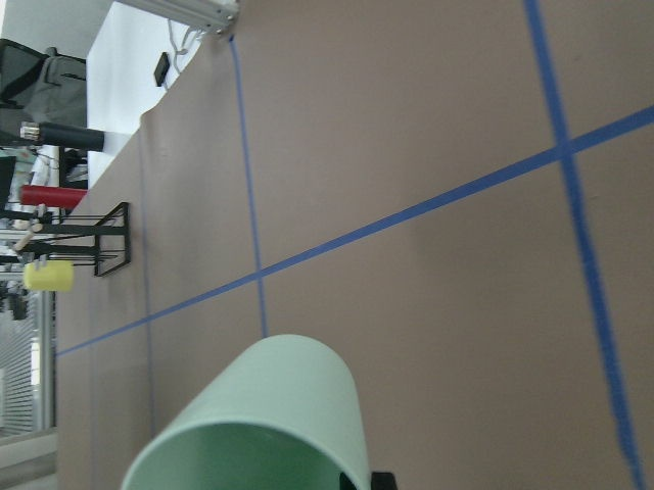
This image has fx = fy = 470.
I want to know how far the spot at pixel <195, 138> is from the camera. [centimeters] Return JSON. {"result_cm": 77.1}
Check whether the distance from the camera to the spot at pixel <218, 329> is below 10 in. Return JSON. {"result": false}
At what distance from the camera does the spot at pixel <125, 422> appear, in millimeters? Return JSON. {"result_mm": 984}
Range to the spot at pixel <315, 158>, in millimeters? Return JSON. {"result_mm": 532}
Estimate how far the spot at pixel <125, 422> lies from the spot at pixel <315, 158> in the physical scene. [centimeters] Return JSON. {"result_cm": 77.0}
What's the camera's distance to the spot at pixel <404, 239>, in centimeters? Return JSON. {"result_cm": 43.1}
